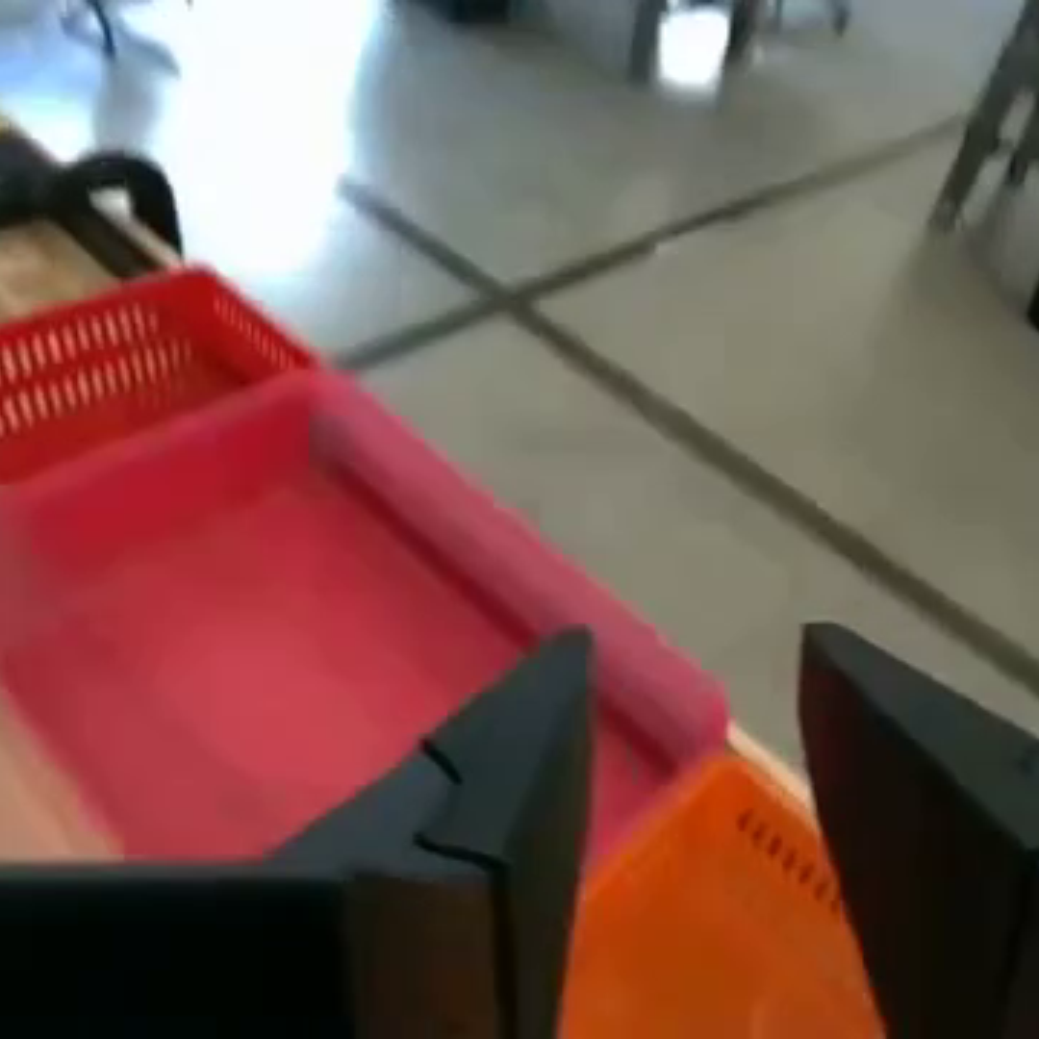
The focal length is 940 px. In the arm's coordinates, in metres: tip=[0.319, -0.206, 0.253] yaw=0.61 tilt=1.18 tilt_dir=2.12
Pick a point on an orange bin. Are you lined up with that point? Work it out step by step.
Orange bin: pixel (702, 864)
Spot straight below the gripper: below the picture
Offset right in the picture: about 0.056 m
Offset up in the picture: about 0.104 m
Picture right, in the arm's axes = (cos(yaw), sin(yaw)) = (cos(0.61), sin(0.61)) = (0.820, 0.573)
Picture up, in the arm's axes = (-sin(yaw), cos(yaw)) = (-0.573, 0.820)
Move = offset right * picture right + offset up * picture up = 0.056 * (0.820, 0.573) + 0.104 * (-0.573, 0.820) = (-0.014, 0.117) m
New position = tip + move = (0.319, -0.206) + (-0.014, 0.117) = (0.305, -0.089) m
Distance to move = sqrt((-0.014)^2 + 0.117^2) = 0.118 m
Lined up (within 0.02 m)? 0.118 >= 0.02, so no
